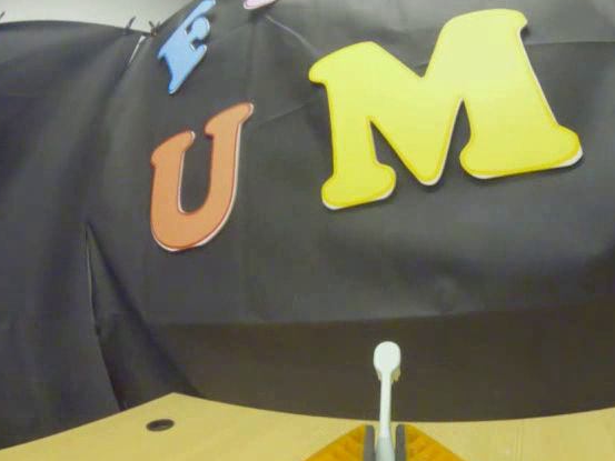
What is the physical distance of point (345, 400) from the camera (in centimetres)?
44.8

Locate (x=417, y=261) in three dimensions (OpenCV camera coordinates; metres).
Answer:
(0.131, 0.041, 0.407)

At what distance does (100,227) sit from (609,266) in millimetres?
1046

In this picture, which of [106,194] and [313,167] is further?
[106,194]

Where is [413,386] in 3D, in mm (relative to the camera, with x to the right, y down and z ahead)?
(129, 225, 398)

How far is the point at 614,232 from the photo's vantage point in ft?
0.894

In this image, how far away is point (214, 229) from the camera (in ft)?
2.026

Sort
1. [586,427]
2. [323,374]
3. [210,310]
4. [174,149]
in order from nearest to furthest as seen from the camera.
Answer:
[586,427], [323,374], [210,310], [174,149]

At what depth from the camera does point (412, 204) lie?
424 millimetres

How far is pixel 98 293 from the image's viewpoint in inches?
32.19

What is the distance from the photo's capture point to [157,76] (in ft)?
2.893

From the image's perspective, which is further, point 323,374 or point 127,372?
point 127,372

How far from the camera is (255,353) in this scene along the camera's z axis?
53.2cm

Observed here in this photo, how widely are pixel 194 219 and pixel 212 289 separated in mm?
159

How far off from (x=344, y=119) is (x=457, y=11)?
0.910ft

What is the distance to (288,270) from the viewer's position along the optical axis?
20.18 inches

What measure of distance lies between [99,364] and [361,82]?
937mm

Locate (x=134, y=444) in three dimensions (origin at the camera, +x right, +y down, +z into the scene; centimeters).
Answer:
(-29.7, 34.9, 40.7)

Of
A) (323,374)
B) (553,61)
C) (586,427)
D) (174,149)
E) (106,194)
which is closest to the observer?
(586,427)

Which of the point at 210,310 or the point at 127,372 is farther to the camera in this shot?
the point at 127,372

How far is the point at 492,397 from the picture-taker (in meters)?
0.343

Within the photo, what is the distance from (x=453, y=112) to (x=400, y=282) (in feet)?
0.843

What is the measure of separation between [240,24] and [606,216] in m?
0.857
